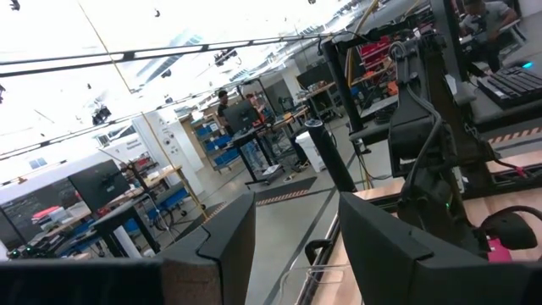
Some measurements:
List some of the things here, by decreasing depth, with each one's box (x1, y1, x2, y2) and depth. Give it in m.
- black computer monitor: [296, 63, 334, 89], 5.927 m
- standing desk: [232, 126, 285, 189], 4.691 m
- black computer monitor: [224, 100, 259, 132], 4.626 m
- white trash bin: [296, 131, 325, 173], 3.964 m
- blue storage bin: [124, 219, 139, 233], 3.785 m
- black computer monitor: [69, 160, 130, 212], 2.801 m
- black keyboard: [478, 67, 542, 108], 0.905 m

